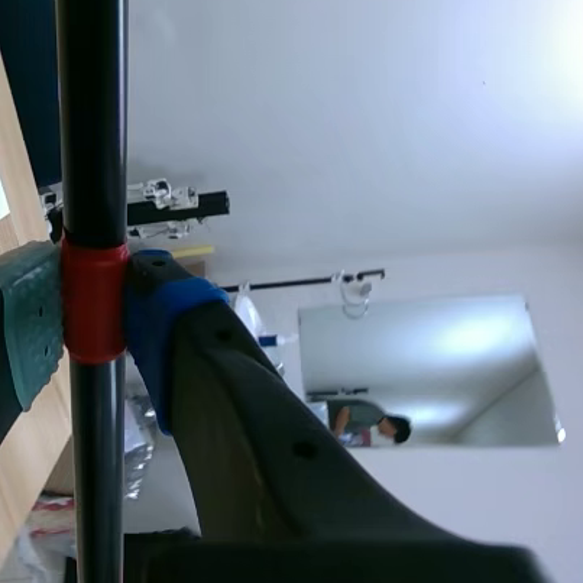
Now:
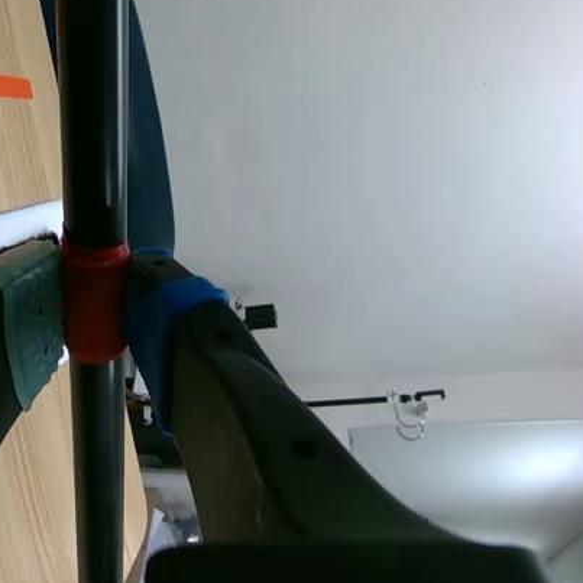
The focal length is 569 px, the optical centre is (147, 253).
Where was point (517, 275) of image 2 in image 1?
[460, 160]
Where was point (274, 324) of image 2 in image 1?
[226, 211]
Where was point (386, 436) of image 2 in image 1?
[332, 315]
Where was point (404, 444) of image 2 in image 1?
[348, 323]
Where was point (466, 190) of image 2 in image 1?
[417, 73]
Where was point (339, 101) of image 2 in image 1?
out of view
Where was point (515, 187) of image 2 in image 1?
[465, 70]
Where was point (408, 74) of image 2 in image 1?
out of view
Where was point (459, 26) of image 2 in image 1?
out of view
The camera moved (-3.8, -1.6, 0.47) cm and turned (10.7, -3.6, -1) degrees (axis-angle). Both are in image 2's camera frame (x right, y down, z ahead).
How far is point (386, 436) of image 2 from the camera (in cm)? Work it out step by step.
In image 1: (332, 315)
Lens distortion: small
Corrected for the turn = (332, 315) rotated by (-10.7, 3.6, 1) degrees = (379, 433)
Disparity in x = 379 - 386 = -7 px, too small to triangulate
Depth by eye ≈ 223.7 cm
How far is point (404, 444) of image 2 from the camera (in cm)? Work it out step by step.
In image 1: (348, 323)
Lens distortion: small
Corrected for the turn = (348, 323) rotated by (-10.7, 3.6, 1) degrees = (397, 442)
Disparity in x = 397 - 404 = -7 px, too small to triangulate
Depth by eye ≈ 224.0 cm
